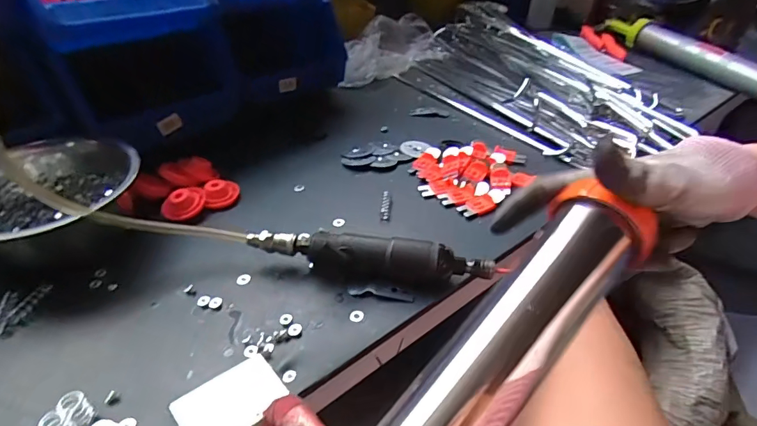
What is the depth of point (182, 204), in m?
0.517
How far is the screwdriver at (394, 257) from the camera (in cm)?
43.8
